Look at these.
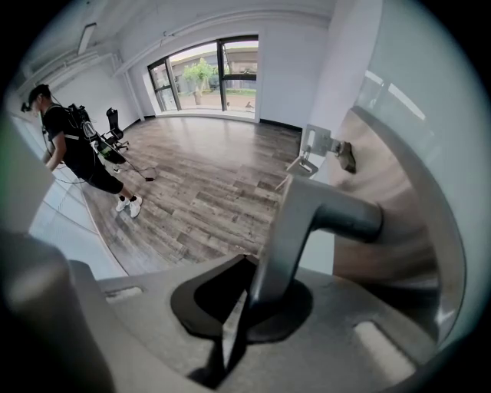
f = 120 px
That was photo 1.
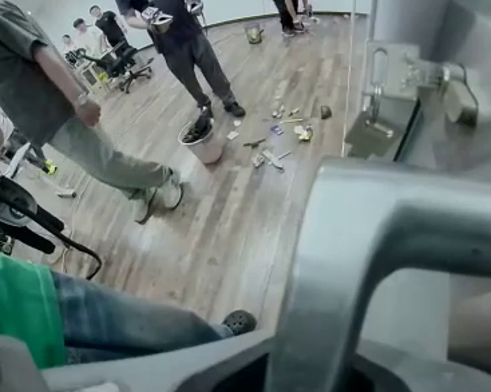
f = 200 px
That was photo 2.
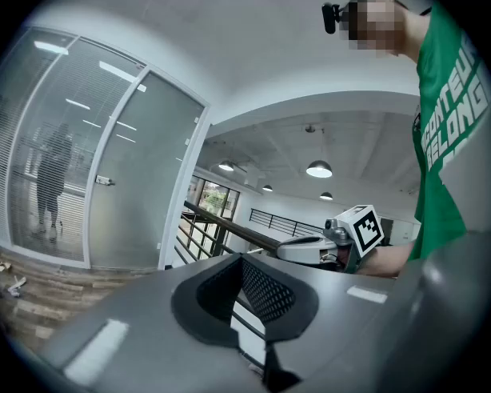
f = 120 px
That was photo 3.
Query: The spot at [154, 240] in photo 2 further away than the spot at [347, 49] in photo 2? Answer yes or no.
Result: no
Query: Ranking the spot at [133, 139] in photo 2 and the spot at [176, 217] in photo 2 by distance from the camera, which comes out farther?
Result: the spot at [133, 139] in photo 2
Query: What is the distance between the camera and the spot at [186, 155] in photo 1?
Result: about 1.74 metres
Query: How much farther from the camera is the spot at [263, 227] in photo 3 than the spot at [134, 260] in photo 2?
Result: 5.29 metres
